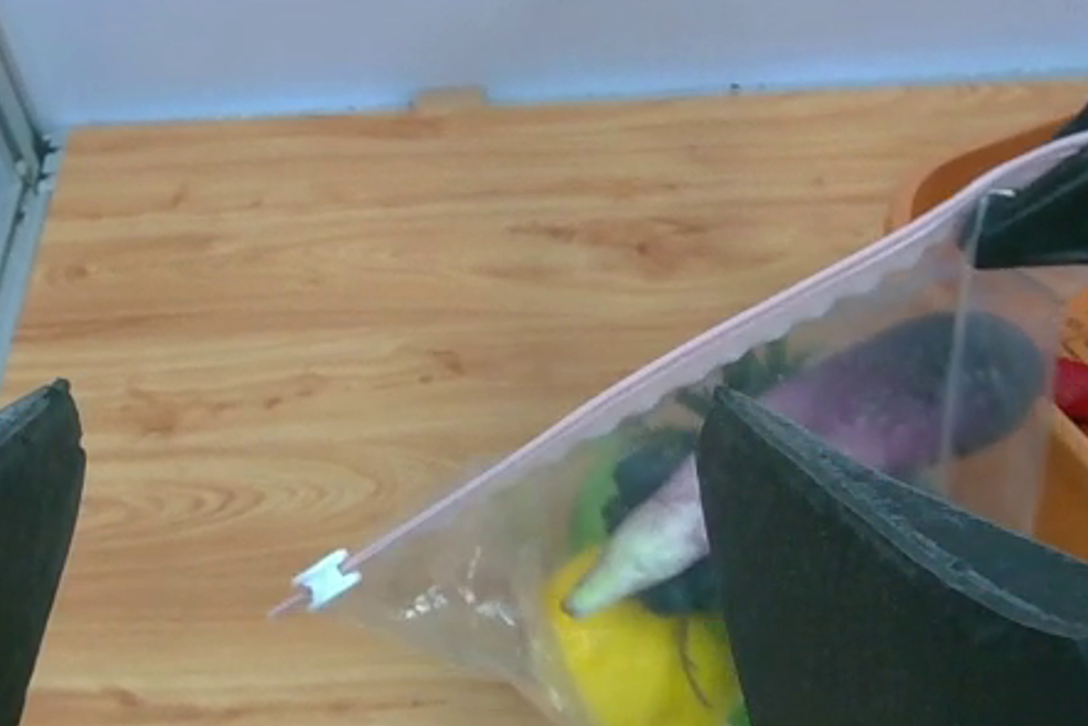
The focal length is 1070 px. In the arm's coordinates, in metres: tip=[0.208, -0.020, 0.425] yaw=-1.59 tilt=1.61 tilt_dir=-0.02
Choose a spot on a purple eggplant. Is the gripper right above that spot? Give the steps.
Purple eggplant: at (862, 399)
Where the gripper would land: below the image
Offset right in the image ≈ 0.114 m
Offset up in the image ≈ 0.074 m
Image right, in the arm's axes = (cos(yaw), sin(yaw)) = (cos(-1.59), sin(-1.59)) = (-0.019, -1.000)
Image up, in the arm's axes = (-sin(yaw), cos(yaw)) = (1.000, -0.019)
Move = offset right × image right + offset up × image up = 0.114 × (-0.019, -1.000) + 0.074 × (1.000, -0.019) = (0.072, -0.115) m
Target = tip + move = (0.208, -0.020) + (0.072, -0.115) = (0.280, -0.135) m
Length of the move = √(0.072² + (-0.115)²) = 0.136 m
Lined up (within 0.02 m)? 0.136 ≥ 0.02, so no
